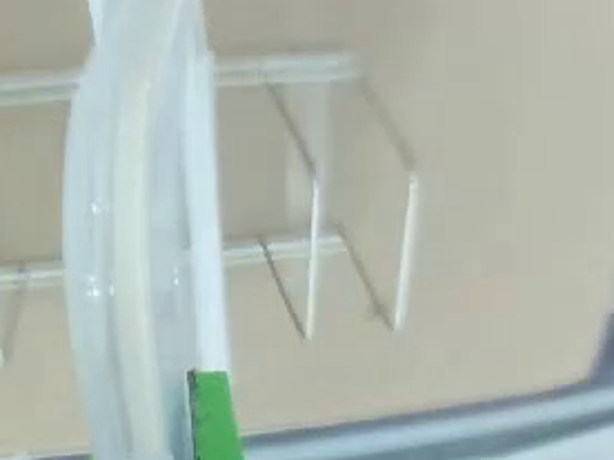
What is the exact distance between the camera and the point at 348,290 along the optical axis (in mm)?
403

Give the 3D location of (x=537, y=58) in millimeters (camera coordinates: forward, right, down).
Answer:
(362, 108, -79)

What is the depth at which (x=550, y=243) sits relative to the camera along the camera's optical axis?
416mm

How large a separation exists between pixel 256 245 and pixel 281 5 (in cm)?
11.2

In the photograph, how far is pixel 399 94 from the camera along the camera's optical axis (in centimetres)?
35.6

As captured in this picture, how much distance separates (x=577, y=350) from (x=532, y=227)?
9.7 cm

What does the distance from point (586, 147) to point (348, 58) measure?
135 millimetres

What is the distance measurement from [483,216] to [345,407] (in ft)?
0.429

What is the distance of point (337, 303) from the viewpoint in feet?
1.330

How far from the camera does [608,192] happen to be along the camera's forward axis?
40.7cm

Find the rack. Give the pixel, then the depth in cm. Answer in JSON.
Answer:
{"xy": [18, 267], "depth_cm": 35.7}

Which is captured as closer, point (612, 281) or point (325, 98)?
point (325, 98)

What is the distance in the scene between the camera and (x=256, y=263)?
0.383 metres

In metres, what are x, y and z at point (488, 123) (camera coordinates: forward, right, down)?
(0.373, 0.085, -0.050)

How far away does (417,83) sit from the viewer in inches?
14.01

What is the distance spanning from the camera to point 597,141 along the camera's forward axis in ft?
1.281

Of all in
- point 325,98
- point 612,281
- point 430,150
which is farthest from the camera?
point 612,281
